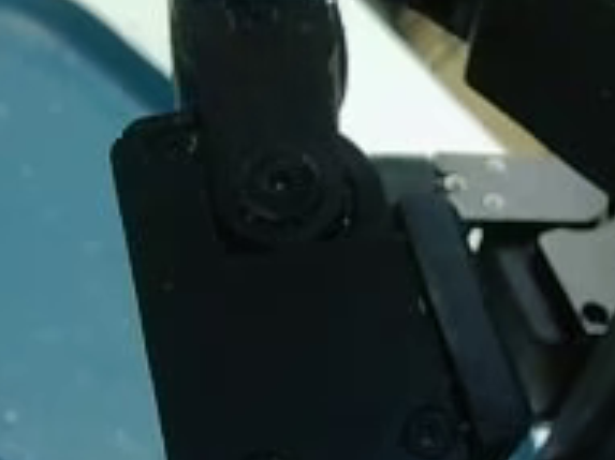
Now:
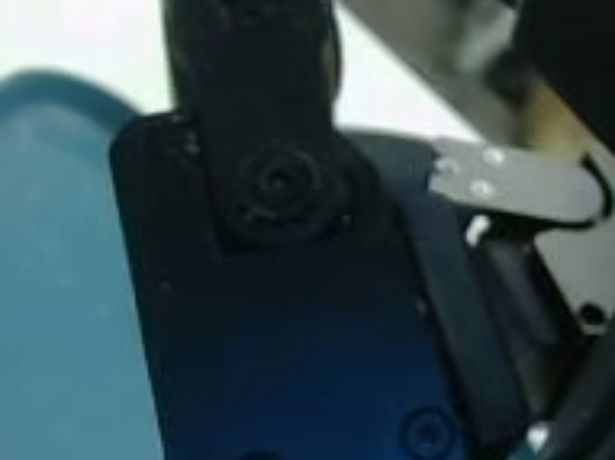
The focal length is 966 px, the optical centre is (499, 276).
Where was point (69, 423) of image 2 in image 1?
[81, 372]
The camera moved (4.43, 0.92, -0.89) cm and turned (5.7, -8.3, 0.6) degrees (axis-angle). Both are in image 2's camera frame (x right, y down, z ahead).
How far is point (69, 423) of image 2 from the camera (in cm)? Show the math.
Same point in image 1: (81, 372)
Lens distortion: small
Without the rotation = (81, 372) rotated by (-5.7, 8.3, -0.6) degrees = (235, 467)
Shift in x = 235 - 69 = 166 px
Pixels from centre = 235 - 499 = -264 px
Depth = (focal length * move right - pixels from centre * move ahead) / shift = (966 * 4.43 - (-264) * (-0.89)) / 166 = (4279.38 - 234.96) / 166 = 4044.42 / 166 = 24.4 cm
